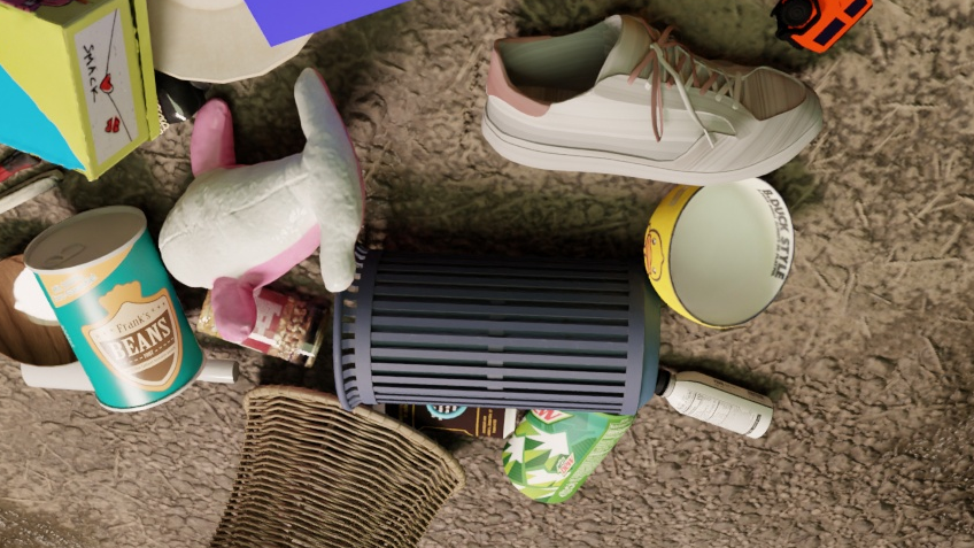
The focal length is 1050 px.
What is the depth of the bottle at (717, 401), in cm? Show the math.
Endpoints: (665, 384), (771, 421)
Actual size ≈ 10.3 cm
Apparent size = √((771 − 665)² + (421 − 384)²) = 112 px
Depth = focal length × actual size / apparent size = 1050 × 10.3 / 112 = 96.6 cm
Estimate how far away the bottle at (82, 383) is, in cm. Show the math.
Endpoints: (23, 379), (237, 372)
Actual size ≈ 20.2 cm
Apparent size = √((237 − 23)² + (379 − 372)²) = 214 px
Depth = focal length × actual size / apparent size = 1050 × 20.2 / 214 = 99.1 cm
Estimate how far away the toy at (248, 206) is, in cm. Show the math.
Endpoints: (222, 100), (224, 339)
Actual size ≈ 18.3 cm
Apparent size = √((224 − 222)² + (339 − 100)²) = 239 px
Depth = focal length × actual size / apparent size = 1050 × 18.3 / 239 = 80.4 cm
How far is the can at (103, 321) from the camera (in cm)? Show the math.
Endpoints: (72, 215), (152, 407)
Actual size ≈ 17.6 cm
Apparent size = √((152 − 72)² + (407 − 215)²) = 208 px
Depth = focal length × actual size / apparent size = 1050 × 17.6 / 208 = 88.8 cm
